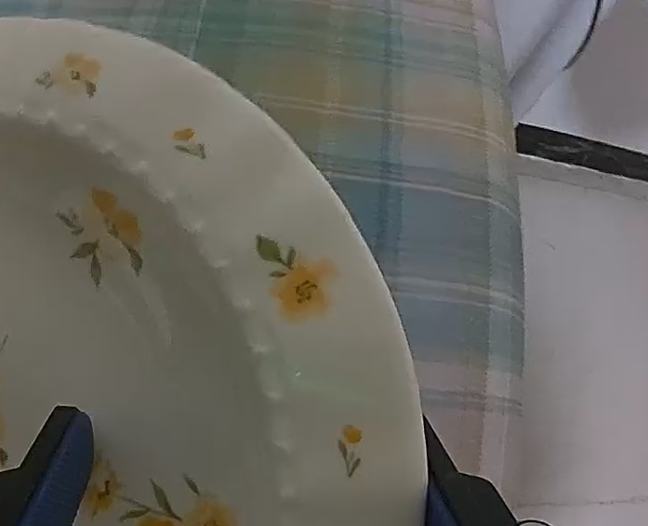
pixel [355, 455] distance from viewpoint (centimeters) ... 9
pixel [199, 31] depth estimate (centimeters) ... 19
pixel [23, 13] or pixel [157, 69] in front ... pixel [157, 69]
